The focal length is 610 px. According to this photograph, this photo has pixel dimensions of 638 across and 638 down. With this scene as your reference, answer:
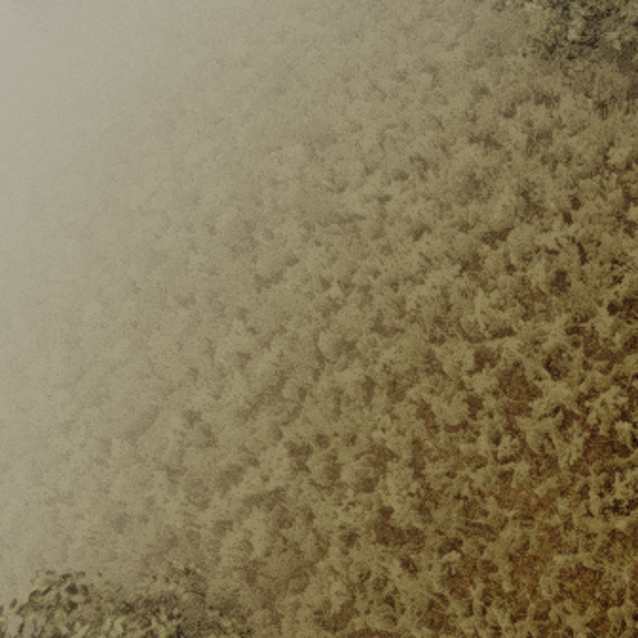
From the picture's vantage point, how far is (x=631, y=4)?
25.8 feet

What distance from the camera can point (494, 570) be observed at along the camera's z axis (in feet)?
23.7

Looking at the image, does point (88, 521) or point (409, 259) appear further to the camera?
point (88, 521)

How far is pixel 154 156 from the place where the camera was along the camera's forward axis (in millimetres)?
17174

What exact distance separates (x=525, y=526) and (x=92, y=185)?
52.7 ft

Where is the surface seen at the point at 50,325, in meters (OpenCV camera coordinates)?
(-6.17, 0.19, 15.50)

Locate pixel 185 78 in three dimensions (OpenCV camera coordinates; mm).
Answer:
(-3733, -7008, 18877)

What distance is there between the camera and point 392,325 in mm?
9997

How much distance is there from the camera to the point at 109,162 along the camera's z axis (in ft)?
60.1

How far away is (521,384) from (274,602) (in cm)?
484

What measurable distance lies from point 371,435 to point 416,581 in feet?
8.03

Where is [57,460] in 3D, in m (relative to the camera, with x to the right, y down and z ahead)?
(-5.38, 3.02, 13.78)

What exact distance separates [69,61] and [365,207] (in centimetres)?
1813

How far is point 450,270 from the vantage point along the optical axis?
9027 millimetres

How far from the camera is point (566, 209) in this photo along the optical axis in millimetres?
8712

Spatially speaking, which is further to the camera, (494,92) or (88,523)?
(88,523)

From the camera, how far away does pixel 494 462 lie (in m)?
7.80

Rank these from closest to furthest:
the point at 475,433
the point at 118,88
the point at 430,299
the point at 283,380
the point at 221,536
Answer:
the point at 475,433, the point at 430,299, the point at 221,536, the point at 283,380, the point at 118,88

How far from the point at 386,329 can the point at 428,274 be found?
1273 millimetres

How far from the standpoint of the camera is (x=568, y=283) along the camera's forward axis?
27.4ft

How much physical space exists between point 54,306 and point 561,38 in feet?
44.7

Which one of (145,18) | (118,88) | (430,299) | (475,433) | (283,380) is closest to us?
(475,433)

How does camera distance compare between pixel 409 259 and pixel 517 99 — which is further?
pixel 517 99
